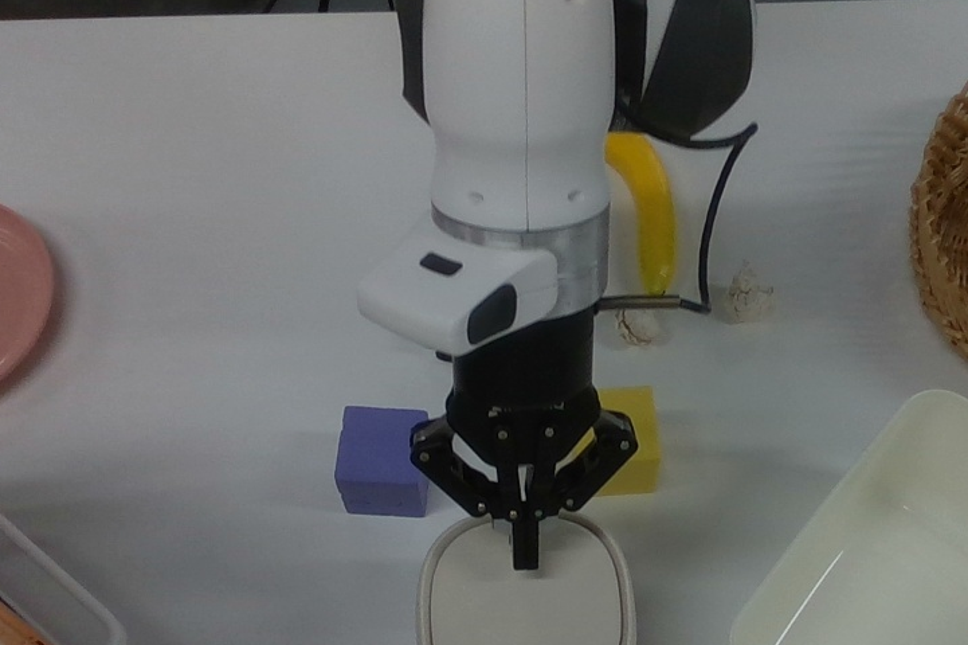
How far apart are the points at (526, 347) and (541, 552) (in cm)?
15.8
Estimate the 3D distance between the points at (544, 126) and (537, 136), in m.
0.005
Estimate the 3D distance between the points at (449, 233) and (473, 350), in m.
0.063
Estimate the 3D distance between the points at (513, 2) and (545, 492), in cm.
27.4
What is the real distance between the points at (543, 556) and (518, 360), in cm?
15.4
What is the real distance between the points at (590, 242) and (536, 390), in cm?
8.2
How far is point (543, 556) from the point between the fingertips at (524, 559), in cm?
1.5
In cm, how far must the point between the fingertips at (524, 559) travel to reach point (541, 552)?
1.6
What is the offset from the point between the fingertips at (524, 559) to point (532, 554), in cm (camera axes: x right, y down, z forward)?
0.6, -0.5, -1.6
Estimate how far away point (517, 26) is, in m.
0.498
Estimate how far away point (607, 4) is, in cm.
51.9
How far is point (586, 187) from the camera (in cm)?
55.4
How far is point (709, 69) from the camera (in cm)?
59.8
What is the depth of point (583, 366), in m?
0.616
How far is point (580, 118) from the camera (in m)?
0.528
